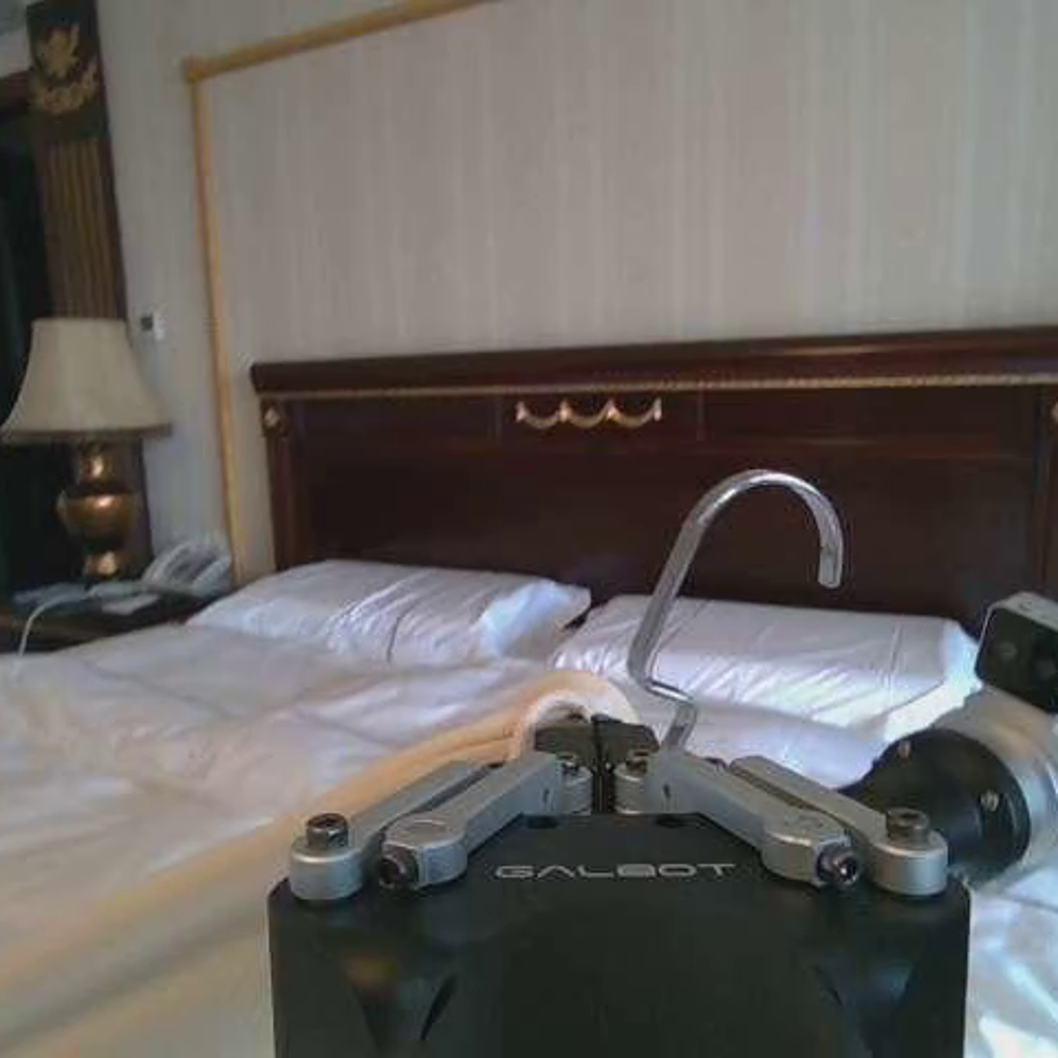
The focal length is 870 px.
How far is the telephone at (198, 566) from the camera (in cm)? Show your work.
Real size ≈ 21.0 cm
Edges: (150, 566), (230, 566)
Apparent size = 230 - 150 = 80 px
Distance = focal length × real size / apparent size = 870 × 21.0 / 80 = 228.4 cm
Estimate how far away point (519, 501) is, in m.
2.016
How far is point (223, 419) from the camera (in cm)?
247.4
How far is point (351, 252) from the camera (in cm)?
217.3
